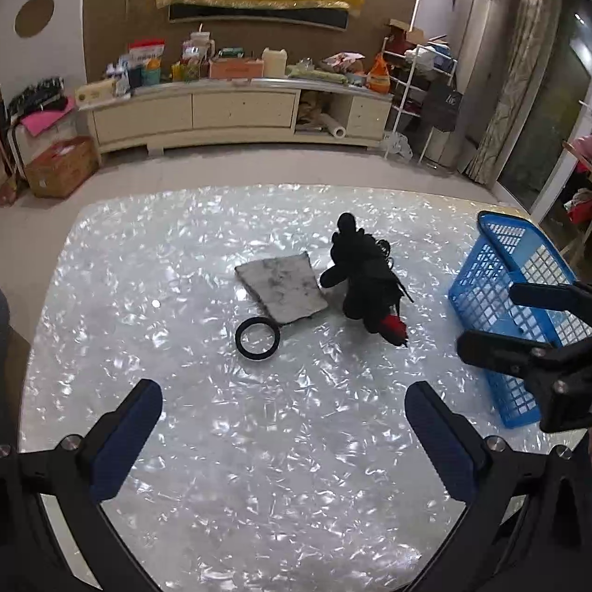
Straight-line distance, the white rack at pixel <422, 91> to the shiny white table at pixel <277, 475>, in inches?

Approximately 73.7 in.

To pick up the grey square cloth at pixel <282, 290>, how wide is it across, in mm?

80 mm, roughly.

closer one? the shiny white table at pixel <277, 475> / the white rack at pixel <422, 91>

The shiny white table is nearer the lens.

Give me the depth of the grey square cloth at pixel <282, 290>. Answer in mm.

It's about 325 mm away.

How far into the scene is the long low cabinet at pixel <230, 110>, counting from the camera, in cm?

124.7 cm or so.

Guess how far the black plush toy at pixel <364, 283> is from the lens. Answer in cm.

It's roughly 29.5 cm from the lens.

